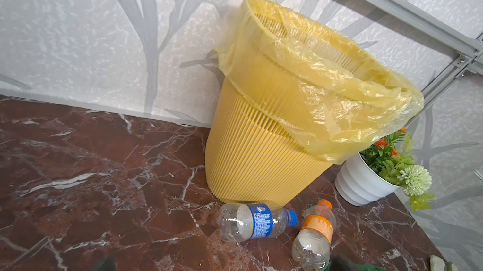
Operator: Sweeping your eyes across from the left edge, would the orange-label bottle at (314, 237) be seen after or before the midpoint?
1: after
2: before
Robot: 1
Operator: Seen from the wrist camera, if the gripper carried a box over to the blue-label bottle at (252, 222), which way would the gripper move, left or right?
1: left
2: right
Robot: 2
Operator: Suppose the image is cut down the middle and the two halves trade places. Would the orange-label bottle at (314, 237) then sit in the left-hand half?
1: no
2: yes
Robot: 2
